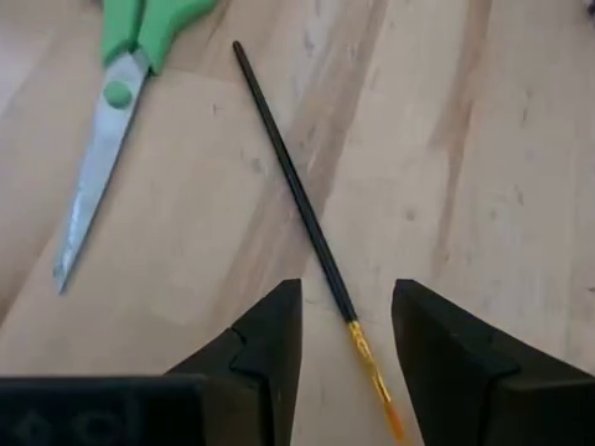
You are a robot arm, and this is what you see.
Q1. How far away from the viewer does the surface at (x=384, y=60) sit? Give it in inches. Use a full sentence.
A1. The distance from the camera to the surface at (x=384, y=60) is 7.1in.

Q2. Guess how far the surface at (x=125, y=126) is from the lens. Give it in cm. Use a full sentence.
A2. The estimated depth of the surface at (x=125, y=126) from the camera is 16.4cm.

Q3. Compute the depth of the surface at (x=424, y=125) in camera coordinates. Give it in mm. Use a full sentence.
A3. In this image, the depth of the surface at (x=424, y=125) is roughly 168mm.

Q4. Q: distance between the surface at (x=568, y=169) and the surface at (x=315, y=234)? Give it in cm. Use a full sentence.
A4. The 3D distance between the surface at (x=568, y=169) and the surface at (x=315, y=234) comes to 10.8cm.

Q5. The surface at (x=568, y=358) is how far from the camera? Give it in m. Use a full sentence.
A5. In this image, the depth of the surface at (x=568, y=358) is roughly 0.135m.

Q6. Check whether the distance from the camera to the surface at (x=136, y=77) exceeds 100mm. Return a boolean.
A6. true

